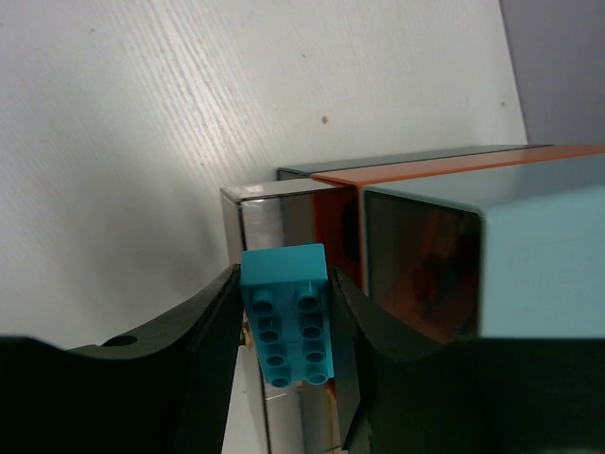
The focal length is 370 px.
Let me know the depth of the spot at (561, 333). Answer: The spot at (561, 333) sits about 13.6 centimeters away.
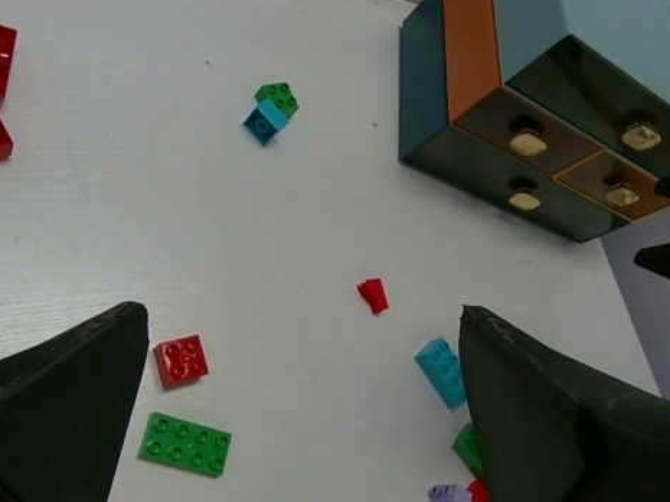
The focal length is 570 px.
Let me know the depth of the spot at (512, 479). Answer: The spot at (512, 479) sits about 10.7 centimeters away.
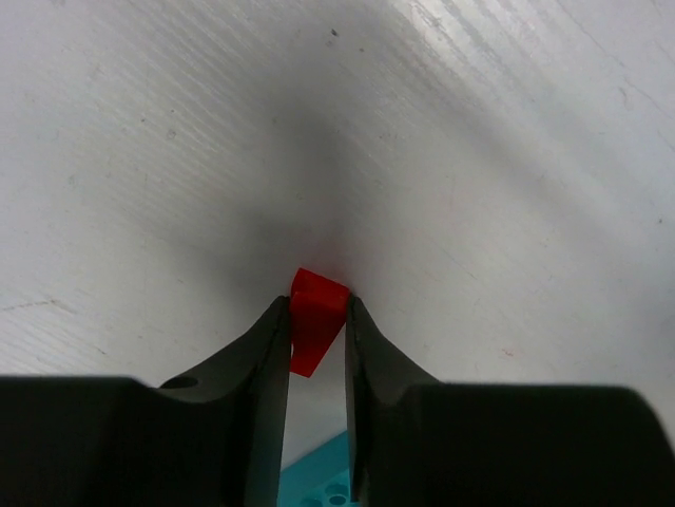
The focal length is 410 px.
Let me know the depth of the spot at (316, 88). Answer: The spot at (316, 88) sits about 11.2 centimeters away.
